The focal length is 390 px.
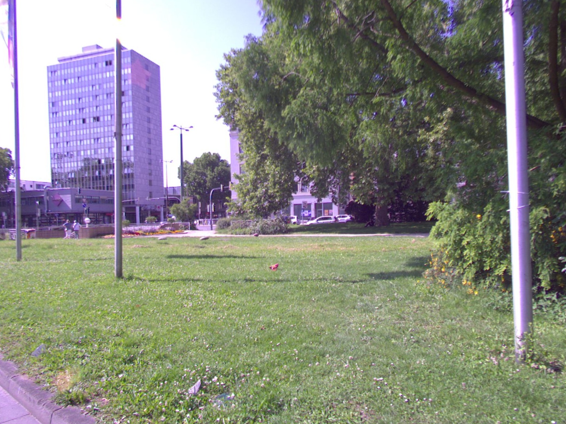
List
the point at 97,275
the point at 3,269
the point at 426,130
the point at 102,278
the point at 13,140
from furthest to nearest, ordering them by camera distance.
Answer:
the point at 426,130, the point at 13,140, the point at 3,269, the point at 97,275, the point at 102,278

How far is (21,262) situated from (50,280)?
529 cm

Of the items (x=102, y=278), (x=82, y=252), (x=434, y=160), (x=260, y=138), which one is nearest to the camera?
(x=102, y=278)

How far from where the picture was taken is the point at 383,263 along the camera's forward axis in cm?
977

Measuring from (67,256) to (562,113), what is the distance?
593 inches

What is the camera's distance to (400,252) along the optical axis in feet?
40.2

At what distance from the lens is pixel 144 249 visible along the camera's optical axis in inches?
576

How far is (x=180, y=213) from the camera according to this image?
46.6m

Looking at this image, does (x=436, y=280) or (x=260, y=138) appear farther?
(x=260, y=138)

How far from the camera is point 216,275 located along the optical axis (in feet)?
28.4

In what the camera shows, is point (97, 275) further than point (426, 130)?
No

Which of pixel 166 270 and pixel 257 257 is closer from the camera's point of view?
pixel 166 270

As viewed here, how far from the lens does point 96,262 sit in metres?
11.8

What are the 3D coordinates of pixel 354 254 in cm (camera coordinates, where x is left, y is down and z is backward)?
(-216, 126, -1192)

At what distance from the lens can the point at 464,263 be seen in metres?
6.29

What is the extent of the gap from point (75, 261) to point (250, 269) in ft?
20.8

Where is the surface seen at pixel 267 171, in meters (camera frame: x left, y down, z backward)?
(1.20, -3.07, -30.25)

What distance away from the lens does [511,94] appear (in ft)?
11.4

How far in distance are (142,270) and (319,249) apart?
675 cm

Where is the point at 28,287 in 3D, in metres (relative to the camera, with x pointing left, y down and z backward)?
(5.19, 1.50, -7.85)

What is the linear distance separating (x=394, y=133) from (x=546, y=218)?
28.4ft

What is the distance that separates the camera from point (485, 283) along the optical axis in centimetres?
572

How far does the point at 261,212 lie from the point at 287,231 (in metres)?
2.79
